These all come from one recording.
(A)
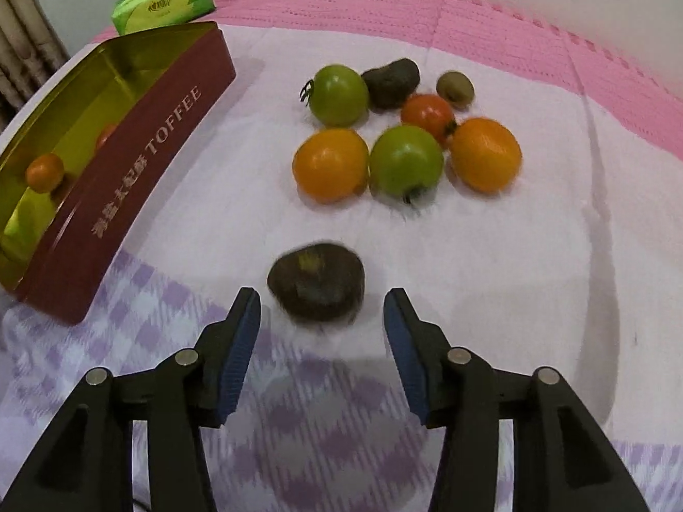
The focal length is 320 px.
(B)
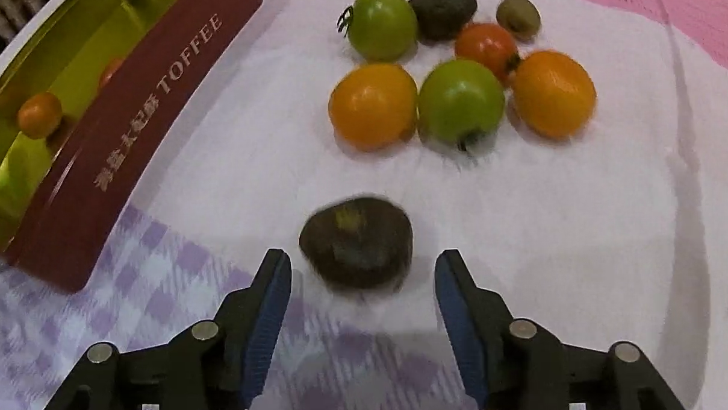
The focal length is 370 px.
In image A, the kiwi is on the right.
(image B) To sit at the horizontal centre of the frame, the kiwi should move left.
